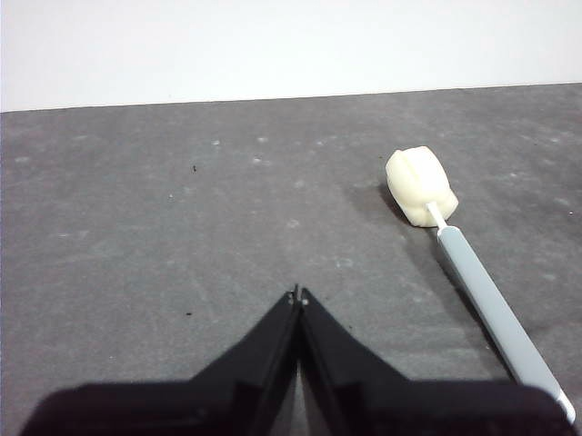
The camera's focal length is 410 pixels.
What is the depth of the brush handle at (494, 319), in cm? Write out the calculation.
Actual size ≈ 1.9 cm
Endpoints: (485, 325), (510, 309)
Size in pixels = √((510 − 485)² + (325 − 309)²) = 30 px
Distance = focal length × actual size ÷ size in pixels = 410 × 1.9 ÷ 30 = 26.0 cm
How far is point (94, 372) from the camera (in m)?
0.254
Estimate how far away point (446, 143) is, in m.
0.578
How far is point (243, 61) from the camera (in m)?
0.694
